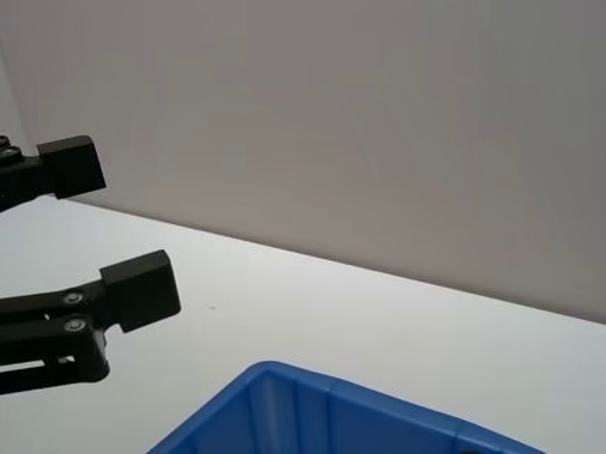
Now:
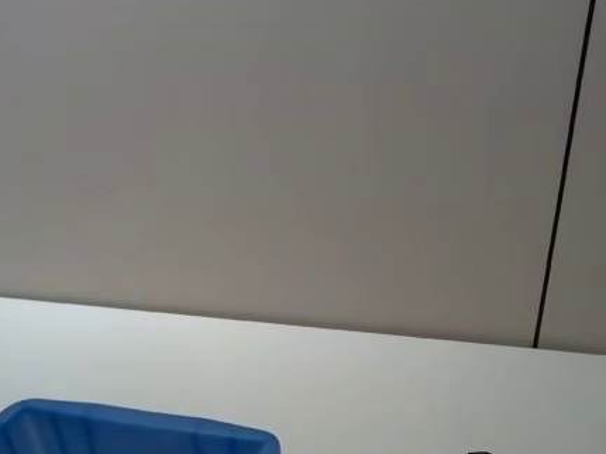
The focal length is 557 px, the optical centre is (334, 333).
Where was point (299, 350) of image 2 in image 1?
[537, 338]
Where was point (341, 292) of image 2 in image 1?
[596, 276]
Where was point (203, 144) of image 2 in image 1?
[462, 89]
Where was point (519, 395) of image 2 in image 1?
out of view
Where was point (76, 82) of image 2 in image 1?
[331, 14]
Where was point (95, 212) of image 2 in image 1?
[327, 158]
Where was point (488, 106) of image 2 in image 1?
out of view
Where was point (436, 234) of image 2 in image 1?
out of view
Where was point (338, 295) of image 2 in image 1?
[592, 279]
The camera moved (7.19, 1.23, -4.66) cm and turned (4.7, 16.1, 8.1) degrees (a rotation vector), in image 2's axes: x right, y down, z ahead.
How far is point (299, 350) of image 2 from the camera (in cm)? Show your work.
In image 1: (537, 338)
Lens distortion: small
Without the rotation = (537, 338) rotated by (-4.7, -16.1, -8.1) degrees = (375, 366)
Parallax in x = 375 − 299 = 76 px
Pixels from centre = 375 − 334 = 41 px
Depth = (focal length × move right − pixels from centre × move ahead) ÷ parallax = (557 × 7.19 − 41 × (-4.66)) ÷ 76 = (4004.83 − (-191.06)) ÷ 76 = 4195.89 ÷ 76 = 55.2 cm
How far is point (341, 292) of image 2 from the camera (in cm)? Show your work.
In image 1: (596, 276)
Lens distortion: small
Without the rotation = (596, 276) rotated by (-4.7, -16.1, -8.1) degrees = (416, 302)
Parallax in x = 416 − 341 = 75 px
Pixels from centre = 416 − 334 = 82 px
Depth = (focal length × move right − pixels from centre × move ahead) ÷ parallax = (557 × 7.19 − 82 × (-4.66)) ÷ 75 = (4004.83 − (-382.12)) ÷ 75 = 4386.95 ÷ 75 = 58.5 cm
